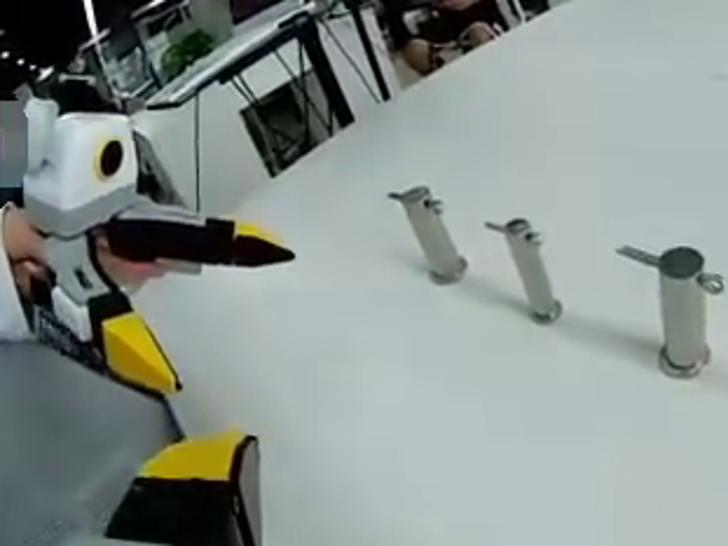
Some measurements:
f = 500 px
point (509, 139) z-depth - 46 cm
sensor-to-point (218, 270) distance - 51 cm
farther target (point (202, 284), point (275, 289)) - point (202, 284)
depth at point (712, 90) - 37 cm
